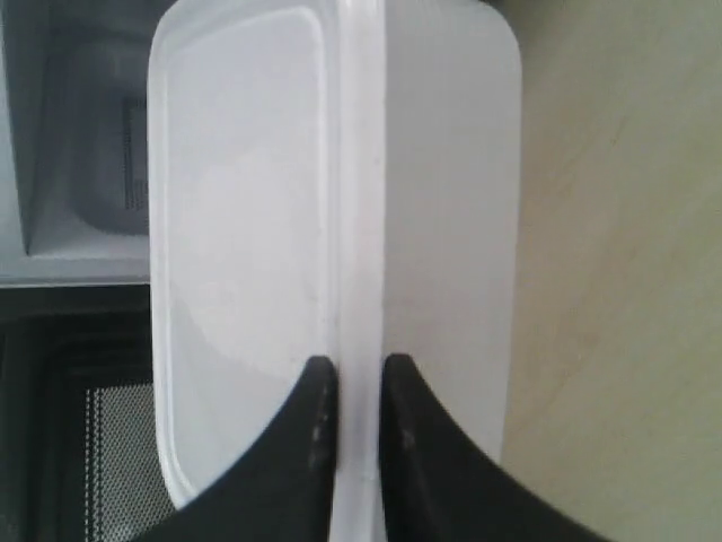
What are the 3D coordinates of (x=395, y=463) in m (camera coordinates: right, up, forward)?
(0.006, -0.035, 0.092)

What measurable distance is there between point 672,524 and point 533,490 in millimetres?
76

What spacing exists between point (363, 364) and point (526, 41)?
0.732ft

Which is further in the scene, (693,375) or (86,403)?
(86,403)

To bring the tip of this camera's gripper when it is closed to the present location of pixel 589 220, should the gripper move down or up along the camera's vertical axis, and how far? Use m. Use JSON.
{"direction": "up", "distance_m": 0.044}

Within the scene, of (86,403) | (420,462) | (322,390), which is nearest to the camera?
(420,462)

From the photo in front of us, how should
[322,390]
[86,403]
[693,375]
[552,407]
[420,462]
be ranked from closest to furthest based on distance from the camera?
[420,462]
[322,390]
[693,375]
[552,407]
[86,403]

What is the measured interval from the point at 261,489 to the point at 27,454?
0.259m

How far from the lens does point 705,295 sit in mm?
194

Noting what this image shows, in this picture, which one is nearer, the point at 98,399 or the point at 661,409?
the point at 661,409

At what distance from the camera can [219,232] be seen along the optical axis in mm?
179

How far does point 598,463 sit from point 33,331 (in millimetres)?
289

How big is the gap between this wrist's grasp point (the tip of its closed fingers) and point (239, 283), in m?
0.065

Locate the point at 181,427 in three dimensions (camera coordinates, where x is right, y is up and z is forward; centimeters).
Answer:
(-6.6, -6.7, 20.8)

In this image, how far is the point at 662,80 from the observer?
209mm

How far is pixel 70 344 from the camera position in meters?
0.310

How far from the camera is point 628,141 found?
223mm

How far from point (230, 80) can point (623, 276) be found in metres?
0.168

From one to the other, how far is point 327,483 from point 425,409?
2.4 centimetres

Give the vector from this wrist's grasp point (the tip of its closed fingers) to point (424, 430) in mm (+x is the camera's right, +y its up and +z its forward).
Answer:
(11, 4, -34)

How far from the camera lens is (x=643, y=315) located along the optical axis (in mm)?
217

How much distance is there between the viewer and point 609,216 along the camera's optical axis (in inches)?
9.10

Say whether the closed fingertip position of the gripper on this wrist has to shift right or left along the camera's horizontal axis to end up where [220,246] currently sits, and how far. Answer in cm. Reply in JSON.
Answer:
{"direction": "left", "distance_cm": 4.4}

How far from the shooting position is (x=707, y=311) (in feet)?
0.635

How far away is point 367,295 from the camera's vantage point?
0.363 ft

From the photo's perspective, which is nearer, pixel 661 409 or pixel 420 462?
pixel 420 462

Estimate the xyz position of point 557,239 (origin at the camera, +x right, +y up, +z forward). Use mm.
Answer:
(92, 4, 257)
